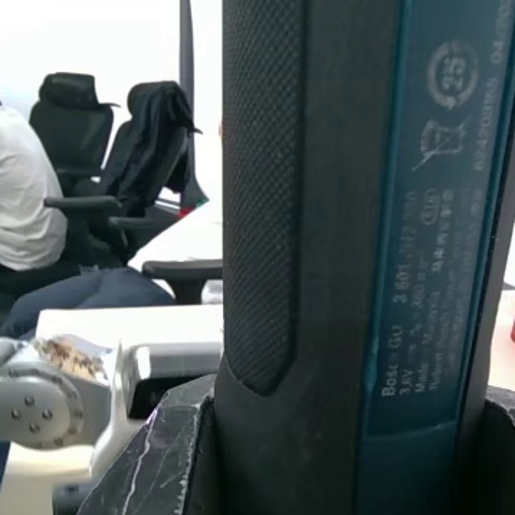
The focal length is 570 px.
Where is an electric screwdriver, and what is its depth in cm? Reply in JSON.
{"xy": [377, 138], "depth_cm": 5.5}
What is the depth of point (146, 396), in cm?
24.1
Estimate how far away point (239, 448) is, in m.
0.07
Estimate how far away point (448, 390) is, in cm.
6.7
